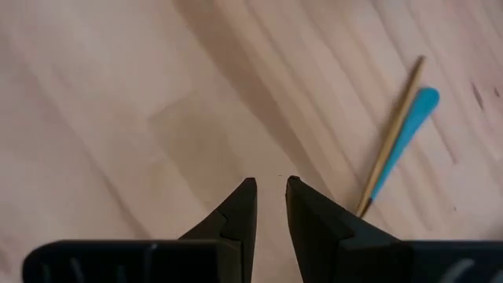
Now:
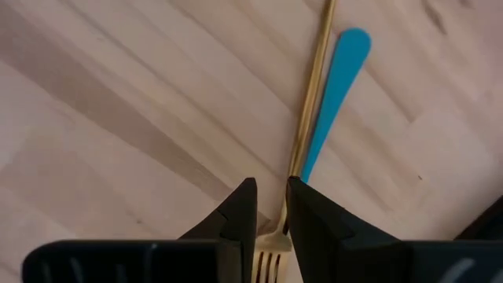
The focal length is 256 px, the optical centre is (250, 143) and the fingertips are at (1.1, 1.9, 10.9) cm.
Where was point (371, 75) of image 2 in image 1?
[434, 123]
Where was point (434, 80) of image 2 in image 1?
[473, 138]
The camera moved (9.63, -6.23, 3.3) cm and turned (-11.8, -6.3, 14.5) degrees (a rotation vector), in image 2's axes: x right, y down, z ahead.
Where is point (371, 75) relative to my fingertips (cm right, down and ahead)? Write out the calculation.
Match in image 1: (434, 123)
Lens distortion: small
With the camera's turn undone = (434, 123) rotated by (11.8, 6.3, -14.5) degrees = (474, 6)
Disparity in x = 474 − 371 = 103 px
Pixels from centre = 474 − 250 = 224 px
Depth = (focal length × move right − pixels from centre × move ahead) ÷ disparity = (256 × 9.63 − 224 × 3.3) ÷ 103 = (2465.28 − 739.2) ÷ 103 = 1726.08 ÷ 103 = 16.8 cm
Right of the camera = (x − centre x) × depth ÷ focal length = (371 − 250) × 16.8 ÷ 256 = 7.9 cm
Down from the camera = (y − centre y) × depth ÷ focal length = (75 − 143) × 16.8 ÷ 256 = -4.5 cm
Offset = (right, down, depth) − fingertips = (7.9, -4.5, 16.8) − (1.1, 1.9, 10.9) = (6.8, -6.4, 5.9) cm
Would the fingertips close on that exact spot? no
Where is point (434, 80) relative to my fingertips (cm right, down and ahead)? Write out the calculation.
Match in image 1: (473, 138)
Lens distortion: small
With the camera's turn undone = (473, 138) rotated by (11.8, 6.3, -14.5) degrees = (525, 11)
Disparity in x = 525 − 434 = 91 px
Pixels from centre = 525 − 250 = 275 px
Depth = (focal length × move right − pixels from centre × move ahead) ÷ disparity = (256 × 9.63 − 275 × 3.3) ÷ 91 = (2465.28 − 907.5) ÷ 91 = 1557.78 ÷ 91 = 17.1 cm
Right of the camera ≈ 12.5 cm
Down from the camera ≈ -4.3 cm
Offset = (right, down, depth) − fingertips = (12.5, -4.3, 17.1) − (1.1, 1.9, 10.9) = (11.4, -6.2, 6.2) cm
Would the fingertips close on that exact spot? no
